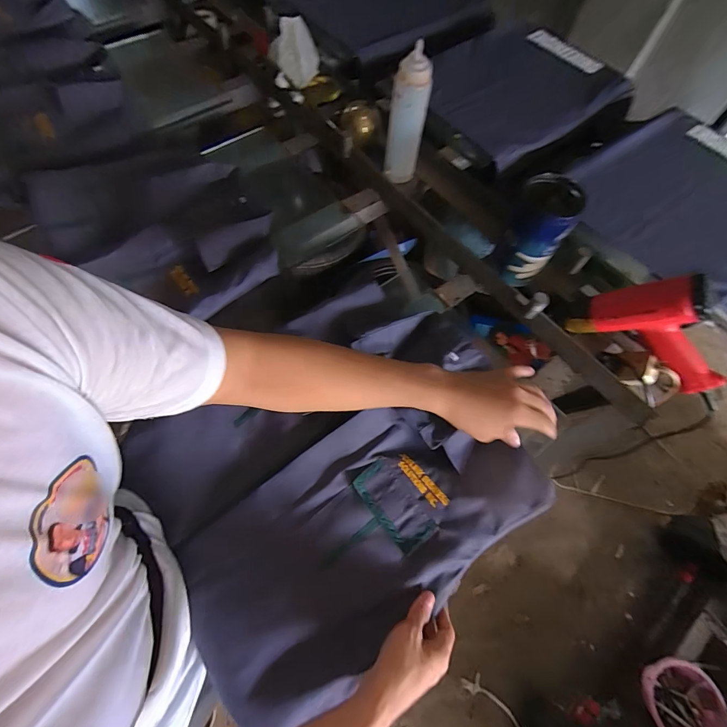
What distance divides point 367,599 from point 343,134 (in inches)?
36.06

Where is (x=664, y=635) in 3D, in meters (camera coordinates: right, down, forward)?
(0.978, 0.884, 1.160)

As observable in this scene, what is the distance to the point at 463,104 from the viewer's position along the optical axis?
105.6 centimetres

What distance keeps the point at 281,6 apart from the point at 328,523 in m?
1.630

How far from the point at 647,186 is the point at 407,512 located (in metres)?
0.979

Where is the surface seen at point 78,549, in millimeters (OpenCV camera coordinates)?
(-179, 117, 222)

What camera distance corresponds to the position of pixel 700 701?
1.028 meters

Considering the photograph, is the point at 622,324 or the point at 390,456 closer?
the point at 390,456

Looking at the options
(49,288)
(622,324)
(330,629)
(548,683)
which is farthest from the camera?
(548,683)

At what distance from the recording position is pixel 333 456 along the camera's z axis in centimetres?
51.5

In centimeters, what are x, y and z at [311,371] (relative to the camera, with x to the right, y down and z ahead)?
(-5.6, 0.9, 38.1)

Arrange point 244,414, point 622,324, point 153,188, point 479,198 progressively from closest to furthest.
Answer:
point 244,414, point 622,324, point 153,188, point 479,198

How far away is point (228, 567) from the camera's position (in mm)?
472

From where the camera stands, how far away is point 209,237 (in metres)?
0.635

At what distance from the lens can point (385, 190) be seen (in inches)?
32.92

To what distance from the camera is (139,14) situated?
1228 millimetres

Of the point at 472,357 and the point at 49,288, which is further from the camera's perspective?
the point at 472,357

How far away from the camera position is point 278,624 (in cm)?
44.6

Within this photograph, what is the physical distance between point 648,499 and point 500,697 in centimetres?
100.2

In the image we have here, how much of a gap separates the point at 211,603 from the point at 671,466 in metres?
1.885

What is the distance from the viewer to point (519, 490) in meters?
0.503

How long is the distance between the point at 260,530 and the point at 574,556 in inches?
53.47
